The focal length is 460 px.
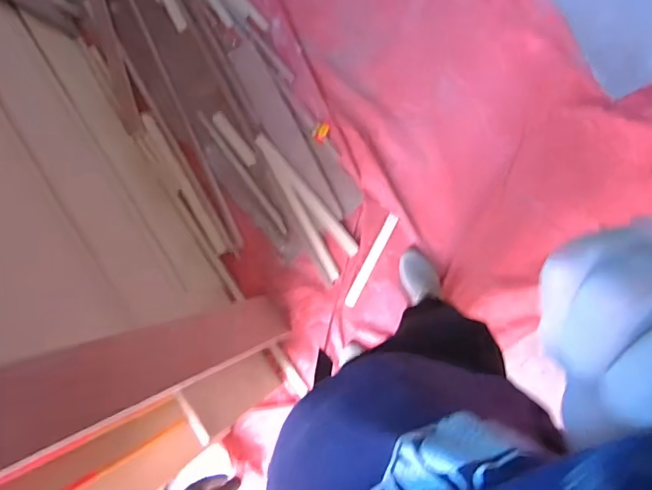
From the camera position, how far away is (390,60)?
1643 mm

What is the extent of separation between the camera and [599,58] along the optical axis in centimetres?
164.1

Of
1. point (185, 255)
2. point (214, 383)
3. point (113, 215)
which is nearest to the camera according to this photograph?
point (214, 383)

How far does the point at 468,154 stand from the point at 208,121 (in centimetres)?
90.8

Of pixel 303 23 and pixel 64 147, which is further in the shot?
pixel 303 23

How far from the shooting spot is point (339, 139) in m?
1.594

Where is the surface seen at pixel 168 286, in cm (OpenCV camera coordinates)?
(-44.0, 12.0, 134.1)

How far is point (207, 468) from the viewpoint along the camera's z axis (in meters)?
1.320

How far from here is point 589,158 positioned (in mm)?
1493

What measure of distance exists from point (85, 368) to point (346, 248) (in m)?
0.881

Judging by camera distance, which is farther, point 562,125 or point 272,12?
point 272,12

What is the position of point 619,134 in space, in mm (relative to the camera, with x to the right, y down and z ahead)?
(998, -373, 1480)

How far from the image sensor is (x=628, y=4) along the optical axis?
5.052ft

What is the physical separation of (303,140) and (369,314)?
0.630 metres

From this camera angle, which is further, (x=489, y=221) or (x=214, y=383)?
(x=489, y=221)

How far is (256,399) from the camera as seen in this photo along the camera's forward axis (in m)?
1.364

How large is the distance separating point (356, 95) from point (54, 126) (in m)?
0.915

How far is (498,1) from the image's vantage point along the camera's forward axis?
160.6cm

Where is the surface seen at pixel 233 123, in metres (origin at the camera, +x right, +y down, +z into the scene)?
(-0.312, -0.415, 1.639)

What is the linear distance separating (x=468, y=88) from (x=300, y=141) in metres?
0.613

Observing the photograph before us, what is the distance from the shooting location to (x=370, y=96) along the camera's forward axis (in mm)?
1621

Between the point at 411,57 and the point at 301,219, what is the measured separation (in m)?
0.705

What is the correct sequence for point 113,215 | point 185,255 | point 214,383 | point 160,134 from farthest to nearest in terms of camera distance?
point 160,134, point 185,255, point 113,215, point 214,383
